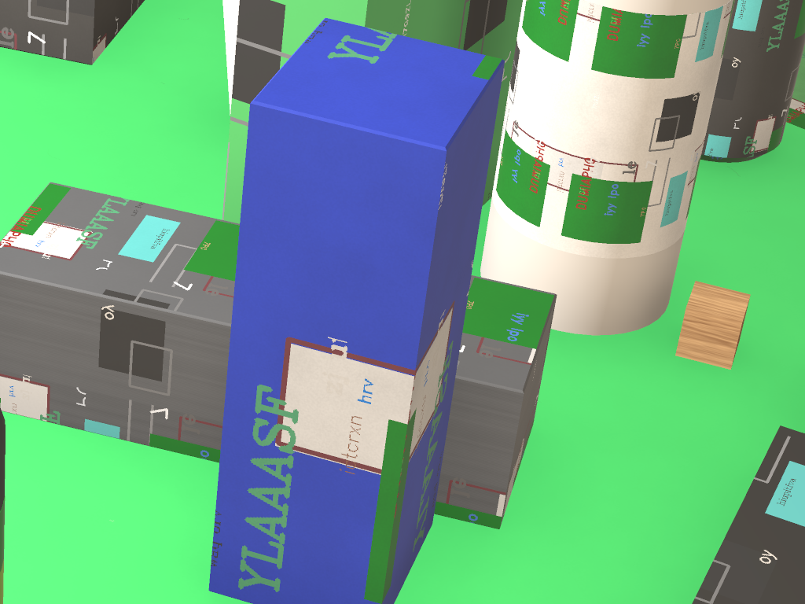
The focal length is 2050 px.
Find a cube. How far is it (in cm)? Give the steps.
Location: (712, 325)
Opposite edges: (703, 361), (722, 287)
Span in pixels = sqrt((722 - 703)^2 + (361 - 287)^2) = 76 px
Real span ≈ 3.4 cm
Depth = focal length * real span / span in pixels = 2050 * 3.4 / 76 = 91.7 cm
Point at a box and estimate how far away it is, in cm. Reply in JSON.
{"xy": [348, 313], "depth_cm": 65.6}
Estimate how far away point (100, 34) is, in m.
1.08
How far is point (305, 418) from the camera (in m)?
0.68
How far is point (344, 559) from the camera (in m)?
0.71
